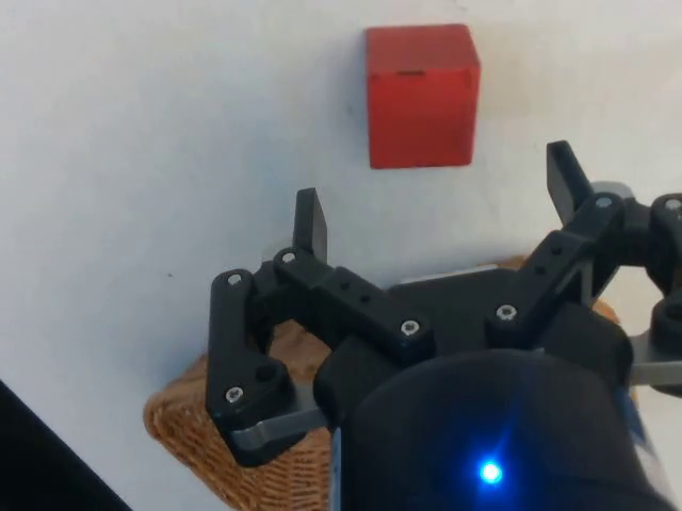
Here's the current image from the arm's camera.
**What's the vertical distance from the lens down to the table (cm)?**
31.3 centimeters.

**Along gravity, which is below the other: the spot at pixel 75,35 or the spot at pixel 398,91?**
The spot at pixel 75,35.

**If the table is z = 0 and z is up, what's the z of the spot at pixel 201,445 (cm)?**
5.5 centimeters.

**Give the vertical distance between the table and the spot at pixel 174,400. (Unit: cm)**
6.9 centimeters.

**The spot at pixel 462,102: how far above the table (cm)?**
5.3 centimeters.

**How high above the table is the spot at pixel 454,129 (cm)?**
5.3 centimeters.

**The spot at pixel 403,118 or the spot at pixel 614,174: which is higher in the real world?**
The spot at pixel 403,118.

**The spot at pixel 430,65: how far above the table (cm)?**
4.8 centimeters.

